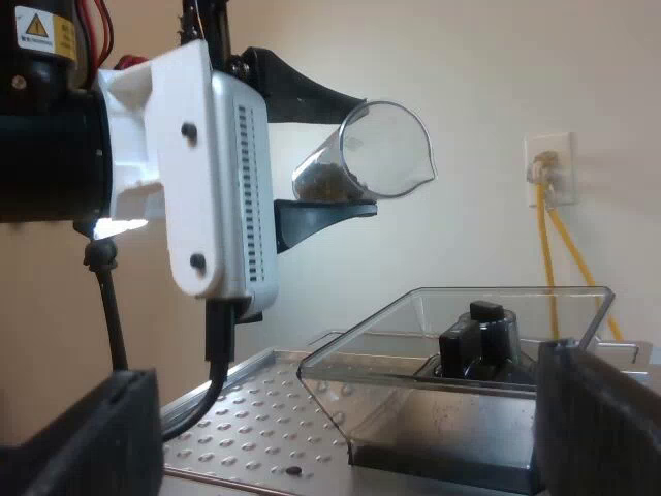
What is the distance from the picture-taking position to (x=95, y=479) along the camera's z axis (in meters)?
0.082

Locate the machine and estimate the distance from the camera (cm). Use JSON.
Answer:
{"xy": [259, 413], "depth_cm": 42.6}

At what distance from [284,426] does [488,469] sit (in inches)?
5.93

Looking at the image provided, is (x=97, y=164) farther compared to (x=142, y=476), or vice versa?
(x=97, y=164)

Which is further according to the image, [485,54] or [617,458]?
[485,54]

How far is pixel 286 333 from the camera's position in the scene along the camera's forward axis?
1.387 metres

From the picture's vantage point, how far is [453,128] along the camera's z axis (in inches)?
44.56

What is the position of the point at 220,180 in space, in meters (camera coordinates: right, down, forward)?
(-0.042, -0.028, 0.225)

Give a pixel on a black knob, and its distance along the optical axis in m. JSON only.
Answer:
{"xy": [476, 333], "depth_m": 0.349}

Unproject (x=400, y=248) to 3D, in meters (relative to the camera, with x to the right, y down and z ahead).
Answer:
(0.118, -0.021, 1.223)

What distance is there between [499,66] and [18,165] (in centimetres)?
96.2

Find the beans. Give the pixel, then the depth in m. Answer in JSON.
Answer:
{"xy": [325, 184], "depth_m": 0.357}

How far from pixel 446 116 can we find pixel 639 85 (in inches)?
12.22

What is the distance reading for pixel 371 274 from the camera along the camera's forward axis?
1261mm

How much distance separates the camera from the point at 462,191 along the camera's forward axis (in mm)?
1149

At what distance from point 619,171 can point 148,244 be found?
1058 mm

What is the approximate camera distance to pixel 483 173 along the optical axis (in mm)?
1125

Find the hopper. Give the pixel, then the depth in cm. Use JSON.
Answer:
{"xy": [454, 357], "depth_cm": 32.9}

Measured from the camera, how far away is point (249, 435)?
39.2 centimetres

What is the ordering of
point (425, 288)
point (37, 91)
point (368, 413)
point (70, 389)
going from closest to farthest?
1. point (37, 91)
2. point (368, 413)
3. point (425, 288)
4. point (70, 389)

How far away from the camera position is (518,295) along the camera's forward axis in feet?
1.326
